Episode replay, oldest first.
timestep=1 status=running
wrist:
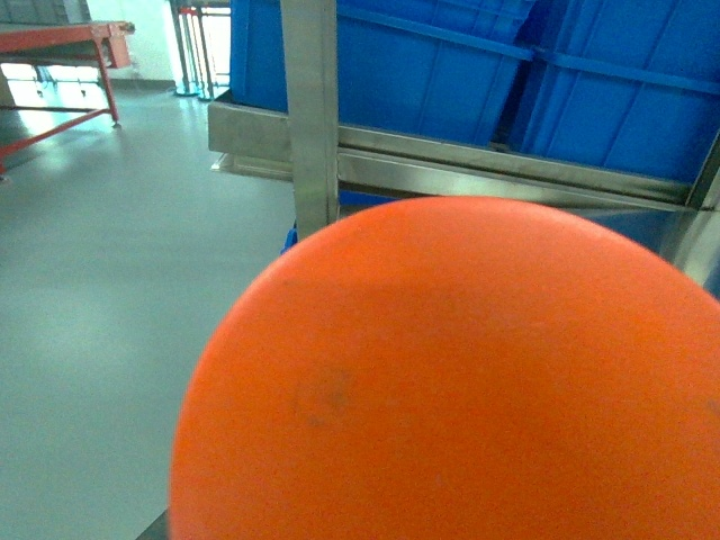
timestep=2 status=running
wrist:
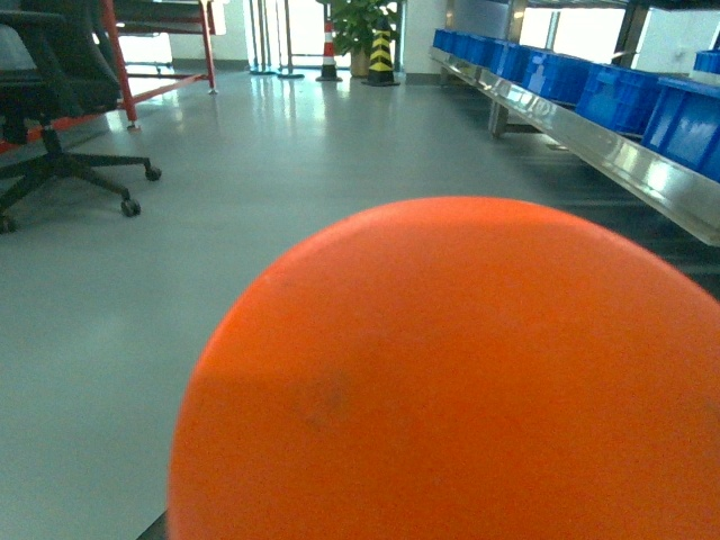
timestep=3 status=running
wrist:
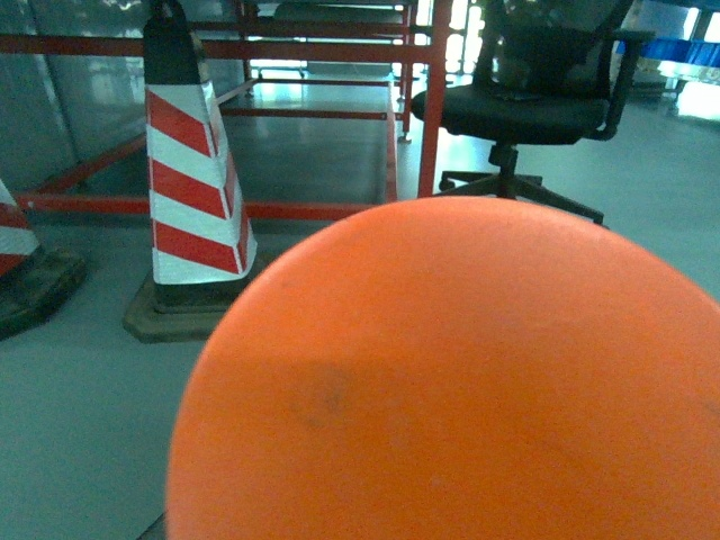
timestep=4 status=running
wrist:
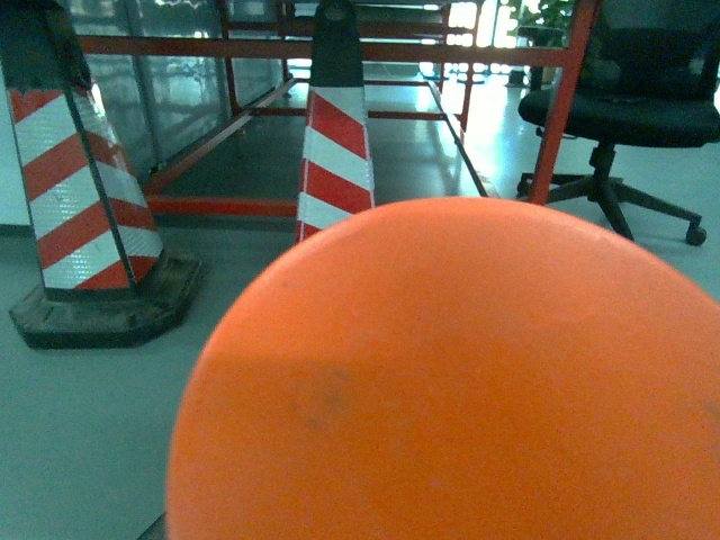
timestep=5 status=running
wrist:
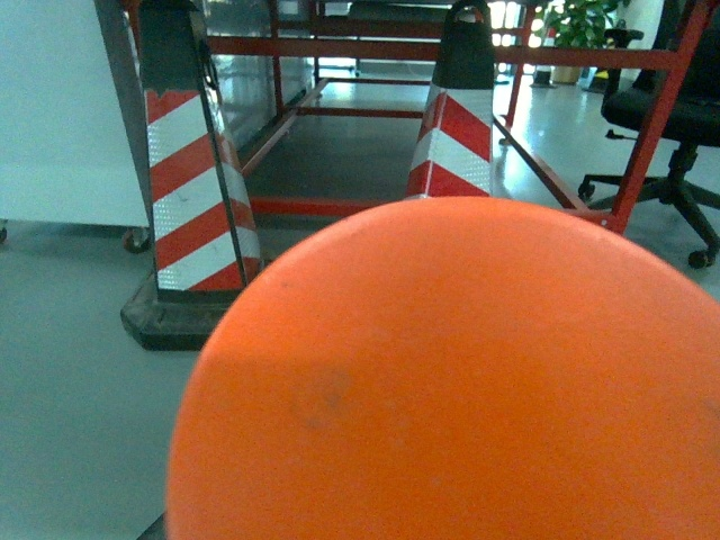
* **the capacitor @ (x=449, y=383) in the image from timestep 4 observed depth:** 2.5 in
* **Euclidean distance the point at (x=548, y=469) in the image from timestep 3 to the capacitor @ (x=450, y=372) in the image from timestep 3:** 0.7 in
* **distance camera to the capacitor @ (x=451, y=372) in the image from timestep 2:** 2.6 in
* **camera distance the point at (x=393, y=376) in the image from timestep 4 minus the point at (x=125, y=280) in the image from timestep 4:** -35.6 in
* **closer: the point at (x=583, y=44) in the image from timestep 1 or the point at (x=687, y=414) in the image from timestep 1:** the point at (x=687, y=414) in the image from timestep 1
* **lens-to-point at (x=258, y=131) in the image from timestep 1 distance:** 25.9 in
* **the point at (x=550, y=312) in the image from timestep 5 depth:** 2.9 in
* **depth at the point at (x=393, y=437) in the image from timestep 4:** 2.5 in
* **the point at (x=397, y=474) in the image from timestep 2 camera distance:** 2.5 in
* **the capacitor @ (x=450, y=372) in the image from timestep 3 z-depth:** 2.7 in
